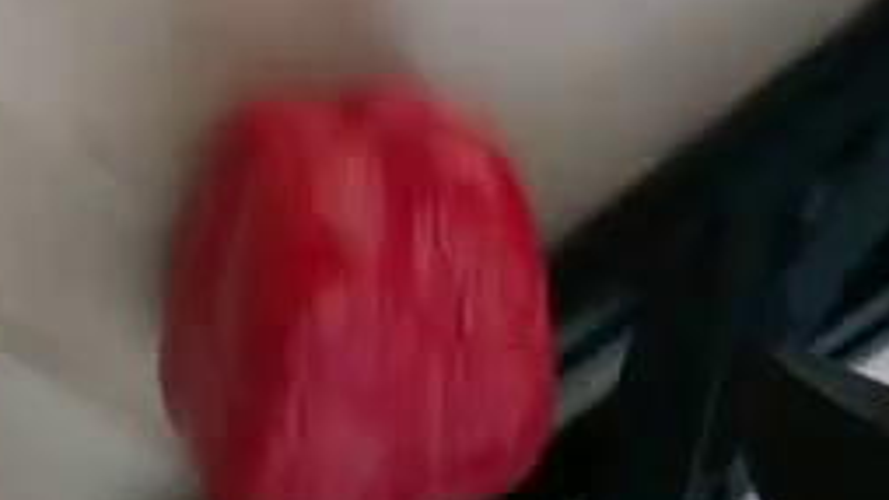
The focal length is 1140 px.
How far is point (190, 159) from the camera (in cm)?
22.0
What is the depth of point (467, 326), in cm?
19.2
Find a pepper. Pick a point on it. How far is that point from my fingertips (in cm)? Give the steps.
Where the fingertips would meet: at (390, 419), depth ~ 10.9 cm
Pepper: at (355, 312), depth ~ 18.8 cm
Forward = object depth - fingertip depth = 18.8 - 10.9 = 7.9 cm
Right of the fingertips ~ 0.2 cm
Down from the fingertips ~ -0.4 cm
Straight-line distance = sqrt(forward**2 + right**2 + down**2) = sqrt(7.9**2 + 0.2**2 + (-0.4)**2) = 7.9 cm
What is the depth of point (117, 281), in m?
0.234
